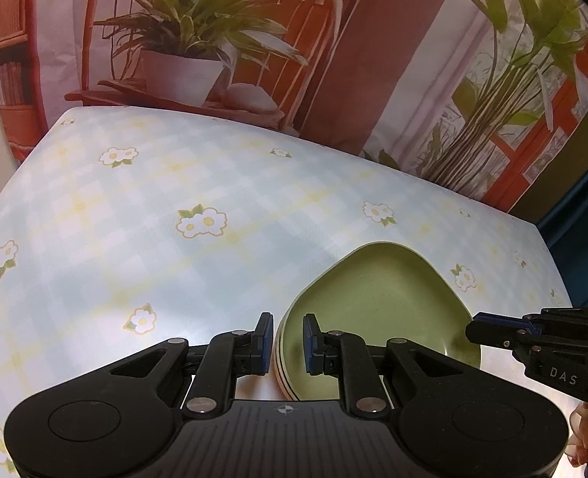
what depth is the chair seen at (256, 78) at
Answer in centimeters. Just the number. 37.8
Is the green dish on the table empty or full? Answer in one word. Empty
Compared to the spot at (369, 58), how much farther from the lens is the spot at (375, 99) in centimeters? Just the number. 5.2
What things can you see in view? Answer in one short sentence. I can see a green dish on a flowered tablecloth, leafy plants, a pale plant pot, reddish wooden furniture and my black gripper.
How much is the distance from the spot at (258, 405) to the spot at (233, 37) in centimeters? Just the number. 42.0
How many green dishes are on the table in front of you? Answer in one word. One
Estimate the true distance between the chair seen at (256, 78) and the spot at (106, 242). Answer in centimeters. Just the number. 31.3
